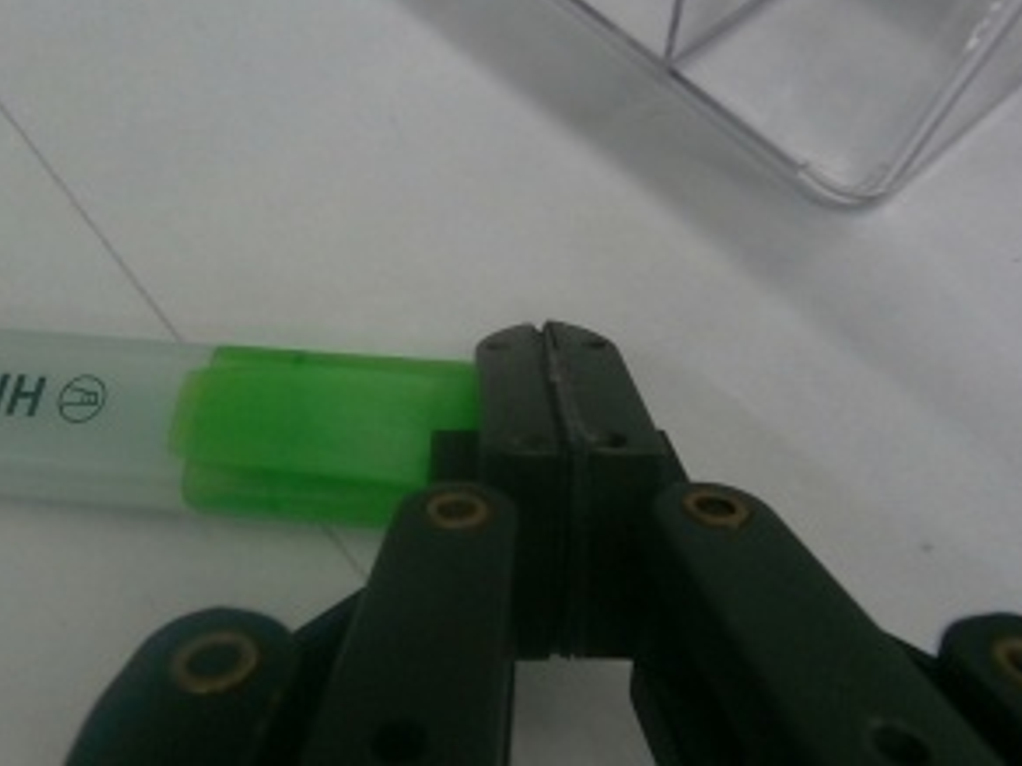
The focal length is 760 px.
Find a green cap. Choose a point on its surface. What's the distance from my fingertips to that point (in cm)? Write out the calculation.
Where the fingertips would meet: at (531, 389), depth ~ 11.2 cm
Green cap: at (306, 424), depth ~ 10.2 cm
Forward = object depth - fingertip depth = 10.2 - 11.2 = -1.0 cm
Right of the fingertips ~ -3.1 cm
Down from the fingertips ~ 0.4 cm
Total distance = sqrt(forward**2 + right**2 + down**2) = sqrt((-1.0)**2 + (-3.1)**2 + 0.4**2) = 3.3 cm
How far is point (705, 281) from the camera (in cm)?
12.1
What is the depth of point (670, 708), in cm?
6.8
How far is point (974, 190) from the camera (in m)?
0.124
